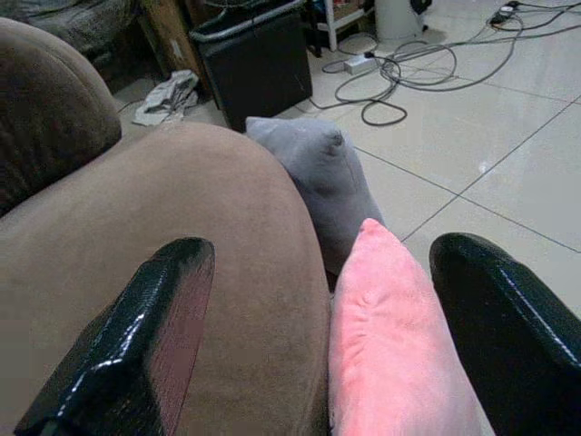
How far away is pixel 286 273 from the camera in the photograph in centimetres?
39.4

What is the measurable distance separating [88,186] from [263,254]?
13.60 inches

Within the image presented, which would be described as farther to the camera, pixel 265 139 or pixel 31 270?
pixel 265 139

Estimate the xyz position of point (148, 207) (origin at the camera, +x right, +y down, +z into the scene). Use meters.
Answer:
(-0.182, -0.013, 0.479)

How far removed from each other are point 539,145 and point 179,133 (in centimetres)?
93.8

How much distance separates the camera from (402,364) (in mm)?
346

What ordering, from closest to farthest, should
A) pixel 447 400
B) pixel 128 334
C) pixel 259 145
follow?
pixel 128 334 < pixel 447 400 < pixel 259 145

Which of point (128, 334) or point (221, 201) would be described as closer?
point (128, 334)

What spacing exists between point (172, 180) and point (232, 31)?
0.89 m

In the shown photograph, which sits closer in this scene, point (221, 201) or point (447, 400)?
point (447, 400)

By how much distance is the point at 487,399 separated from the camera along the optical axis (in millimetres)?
80

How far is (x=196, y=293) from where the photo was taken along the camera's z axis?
0.09 metres

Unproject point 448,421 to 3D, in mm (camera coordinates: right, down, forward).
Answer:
(150, 191, 350)

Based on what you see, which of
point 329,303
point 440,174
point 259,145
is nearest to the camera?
point 329,303

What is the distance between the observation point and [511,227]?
83.6 cm

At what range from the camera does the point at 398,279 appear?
1.334ft

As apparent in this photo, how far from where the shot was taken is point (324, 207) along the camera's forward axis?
2.061 feet

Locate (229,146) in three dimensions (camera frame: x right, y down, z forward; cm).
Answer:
(-9.7, -11.3, 59.4)

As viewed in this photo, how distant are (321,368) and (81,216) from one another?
386 millimetres

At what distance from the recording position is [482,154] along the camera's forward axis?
102.3 cm

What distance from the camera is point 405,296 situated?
396 millimetres

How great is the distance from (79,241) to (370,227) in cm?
36.4

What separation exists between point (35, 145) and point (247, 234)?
0.46 meters
